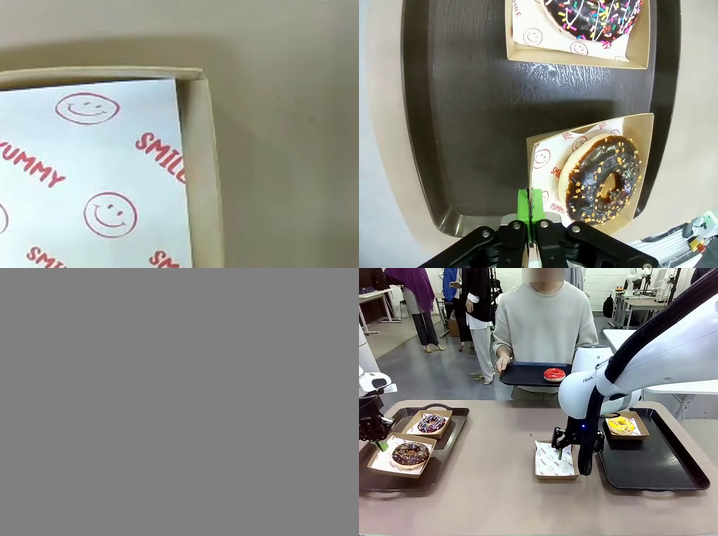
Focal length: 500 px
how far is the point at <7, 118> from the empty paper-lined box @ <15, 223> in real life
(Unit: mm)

46

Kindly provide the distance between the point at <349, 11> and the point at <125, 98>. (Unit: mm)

69

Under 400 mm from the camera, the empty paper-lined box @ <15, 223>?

Yes.

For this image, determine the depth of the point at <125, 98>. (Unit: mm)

137

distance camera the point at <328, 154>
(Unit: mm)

154

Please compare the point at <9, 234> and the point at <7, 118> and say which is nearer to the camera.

point at <7, 118>

